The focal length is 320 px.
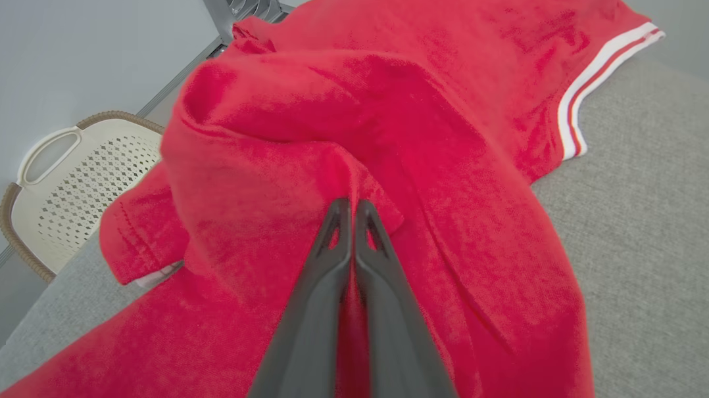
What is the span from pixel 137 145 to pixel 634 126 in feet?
2.06

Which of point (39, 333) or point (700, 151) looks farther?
point (700, 151)

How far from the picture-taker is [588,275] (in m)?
0.13

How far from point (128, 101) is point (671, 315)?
2.296ft

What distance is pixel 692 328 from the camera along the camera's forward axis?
0.12 metres

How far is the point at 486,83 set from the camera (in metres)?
0.15

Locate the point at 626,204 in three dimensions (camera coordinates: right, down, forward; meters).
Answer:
(0.122, 0.003, 0.145)

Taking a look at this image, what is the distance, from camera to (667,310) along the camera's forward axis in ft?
0.41

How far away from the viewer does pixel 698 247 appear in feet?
0.44

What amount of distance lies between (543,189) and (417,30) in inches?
3.66

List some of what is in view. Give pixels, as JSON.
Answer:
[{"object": "garment", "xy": [448, 130]}]

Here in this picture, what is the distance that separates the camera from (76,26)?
418mm

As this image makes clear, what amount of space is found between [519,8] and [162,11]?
59.6 centimetres

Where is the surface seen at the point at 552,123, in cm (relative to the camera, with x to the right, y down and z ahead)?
(9.5, -3.6, 15.6)

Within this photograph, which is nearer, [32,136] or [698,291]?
[698,291]

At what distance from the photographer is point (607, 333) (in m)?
0.12

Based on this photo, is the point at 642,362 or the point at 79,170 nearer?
the point at 642,362

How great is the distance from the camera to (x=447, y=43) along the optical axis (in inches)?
5.78
